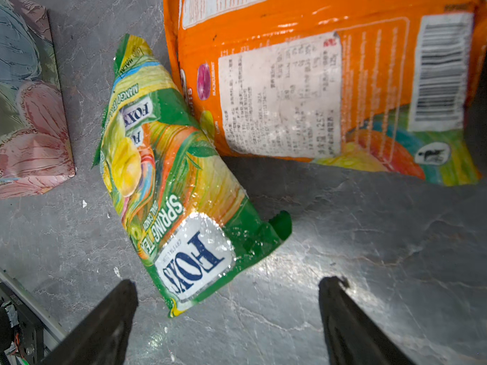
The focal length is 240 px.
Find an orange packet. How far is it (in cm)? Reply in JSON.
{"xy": [317, 64], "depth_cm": 9.5}
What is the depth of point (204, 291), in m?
0.142
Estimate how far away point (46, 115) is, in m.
0.263
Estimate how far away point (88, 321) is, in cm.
7.4
